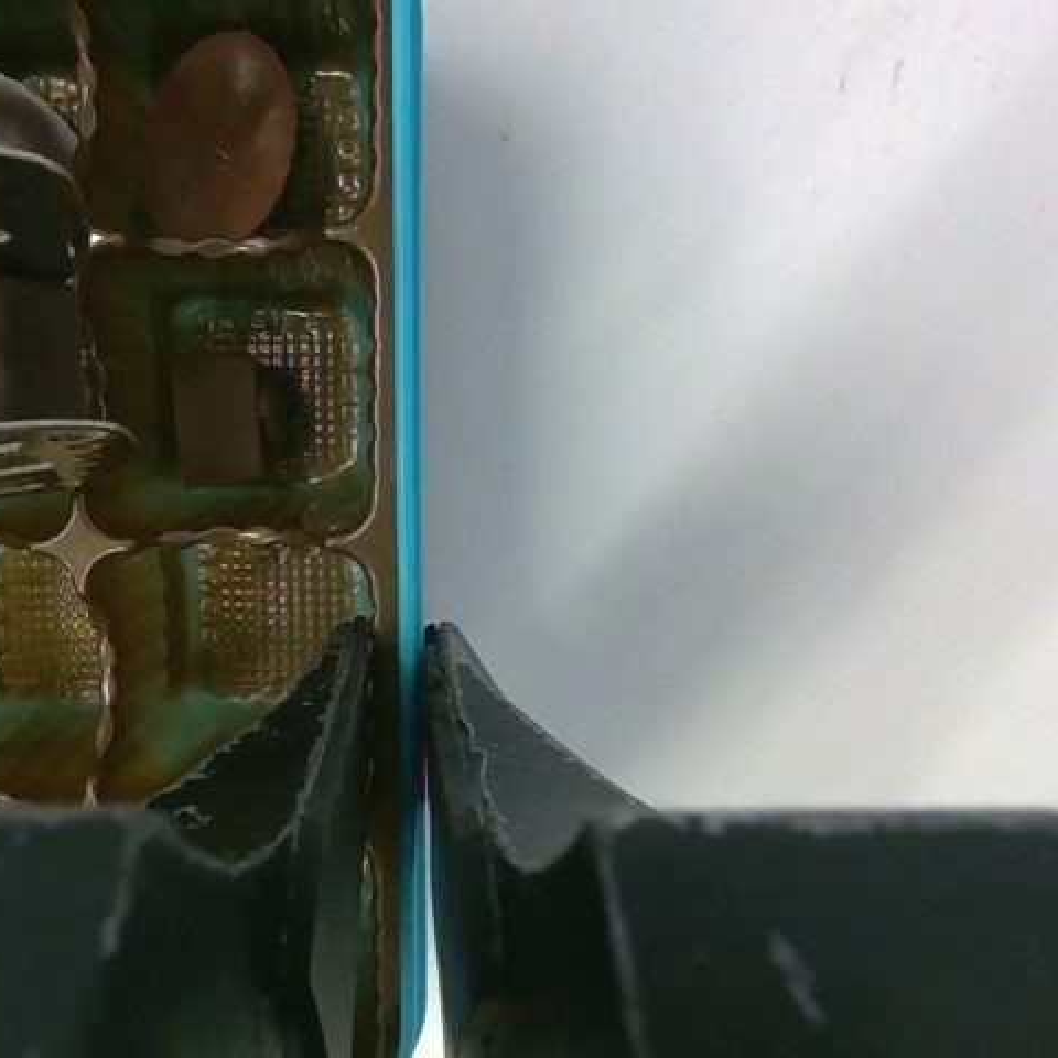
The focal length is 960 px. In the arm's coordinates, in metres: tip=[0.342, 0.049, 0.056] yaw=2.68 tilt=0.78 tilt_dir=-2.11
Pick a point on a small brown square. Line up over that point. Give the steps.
Small brown square: pixel (212, 380)
Spot straight below the gripper: (395, 639)
Error right in the image ≈ -0.030 m
Error up in the image ≈ 0.041 m
Image right, in the arm's axes = (cos(yaw), sin(yaw)) = (cos(2.68), sin(2.68)) = (-0.895, 0.445)
Image up, in the arm's axes = (-sin(yaw), cos(yaw)) = (-0.445, -0.895)
Move = error right × image right + error up × image up = -0.030 × (-0.895, 0.445) + 0.041 × (-0.445, -0.895) = (0.009, -0.050) m
Target = tip + move = (0.342, 0.049) + (0.009, -0.050) = (0.351, -0.001) m
Distance to move = √(0.009² + (-0.050)²) = 0.051 m
Already lined up (within 0.02 m)? 0.051 ≥ 0.02, so no
